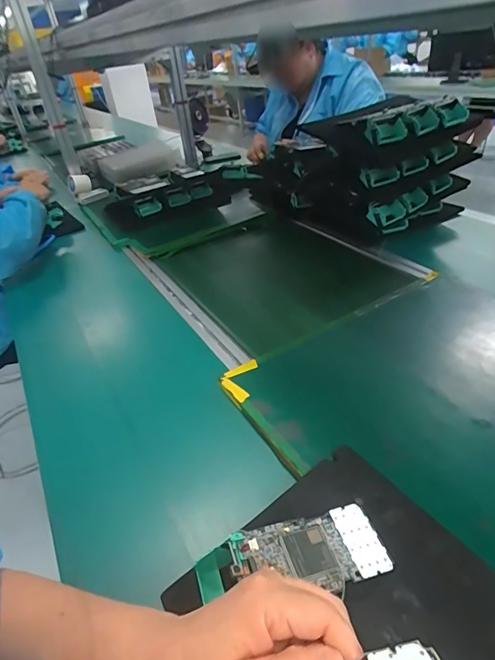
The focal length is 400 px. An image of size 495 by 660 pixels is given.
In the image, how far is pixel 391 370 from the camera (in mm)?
586

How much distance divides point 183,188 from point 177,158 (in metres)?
0.576

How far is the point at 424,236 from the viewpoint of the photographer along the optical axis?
1.056 m

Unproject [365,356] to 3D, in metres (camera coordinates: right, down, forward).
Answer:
(0.180, 0.040, 0.609)

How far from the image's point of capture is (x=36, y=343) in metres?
1.173

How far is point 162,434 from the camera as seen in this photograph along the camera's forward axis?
3.930ft

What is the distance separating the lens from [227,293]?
114.1 cm

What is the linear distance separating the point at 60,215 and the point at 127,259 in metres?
0.398

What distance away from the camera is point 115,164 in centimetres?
194.7

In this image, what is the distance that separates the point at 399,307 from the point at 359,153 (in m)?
0.479

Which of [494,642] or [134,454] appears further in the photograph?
[134,454]

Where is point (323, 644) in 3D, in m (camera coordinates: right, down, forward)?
(0.041, 0.172, 0.218)

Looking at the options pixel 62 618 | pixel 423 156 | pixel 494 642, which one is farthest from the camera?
pixel 423 156

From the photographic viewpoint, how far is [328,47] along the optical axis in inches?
60.10

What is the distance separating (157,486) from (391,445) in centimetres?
90.2

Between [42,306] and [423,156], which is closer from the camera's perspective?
[423,156]

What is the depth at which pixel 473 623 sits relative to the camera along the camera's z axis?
324 millimetres

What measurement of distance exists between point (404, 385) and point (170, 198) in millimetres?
967

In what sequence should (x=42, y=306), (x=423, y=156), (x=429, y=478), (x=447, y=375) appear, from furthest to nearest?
(x=42, y=306) > (x=423, y=156) > (x=447, y=375) > (x=429, y=478)

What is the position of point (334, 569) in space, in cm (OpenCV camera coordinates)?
(7.6, 21.0, 35.0)

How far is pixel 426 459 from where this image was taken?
18.91 inches

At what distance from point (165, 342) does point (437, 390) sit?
72.1 cm

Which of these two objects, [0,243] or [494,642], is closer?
[494,642]
